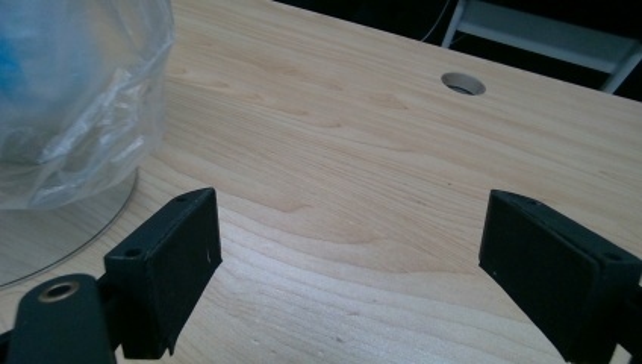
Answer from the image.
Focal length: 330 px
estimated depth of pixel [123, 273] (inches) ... 2.5
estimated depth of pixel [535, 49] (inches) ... 58.4
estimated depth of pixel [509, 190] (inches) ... 10.0
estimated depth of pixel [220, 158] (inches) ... 9.7
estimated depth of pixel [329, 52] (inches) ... 15.3
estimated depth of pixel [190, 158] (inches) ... 9.5
